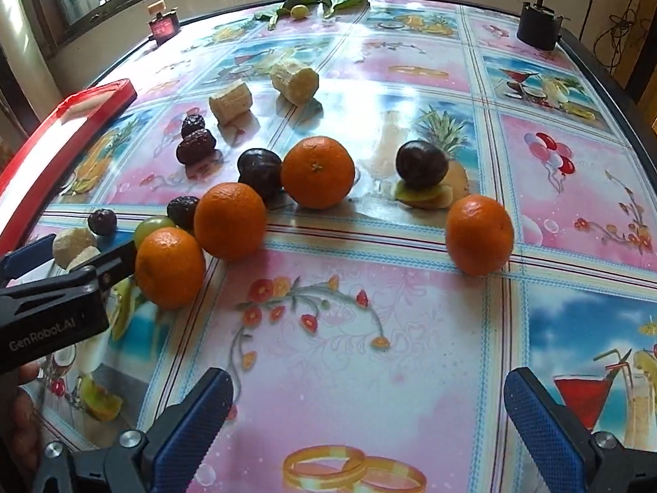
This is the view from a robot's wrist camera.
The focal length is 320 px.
Q: If the green grape at pixel <151, 224> tows the orange at pixel <316, 172> behind it, which way is the pair heading in the image, left or right?
A: Left.
Q: In the camera's view, which way would the small round fruit at pixel <421, 163> need to slide to line up with the green grape at pixel <151, 224>: left or right?
A: Left.
Q: From the camera's viewpoint, should the small round fruit at pixel <421, 163> be moved left or right to close the sideways gap to the orange at pixel <316, 172>?
A: Left.
